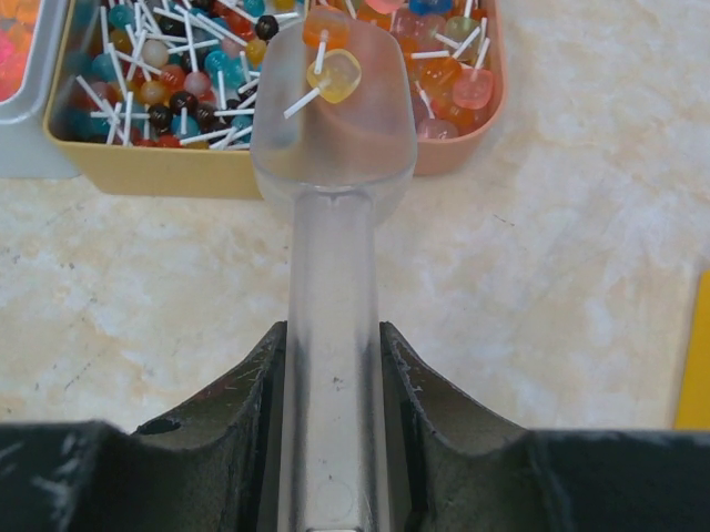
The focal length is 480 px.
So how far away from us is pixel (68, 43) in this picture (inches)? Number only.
8.9
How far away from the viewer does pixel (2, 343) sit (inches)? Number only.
9.0
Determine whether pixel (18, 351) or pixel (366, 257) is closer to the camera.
pixel (366, 257)
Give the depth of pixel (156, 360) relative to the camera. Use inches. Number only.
9.2
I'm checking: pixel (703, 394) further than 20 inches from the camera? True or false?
false
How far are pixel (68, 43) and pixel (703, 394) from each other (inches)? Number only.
13.8
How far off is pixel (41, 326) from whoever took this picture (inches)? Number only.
9.2
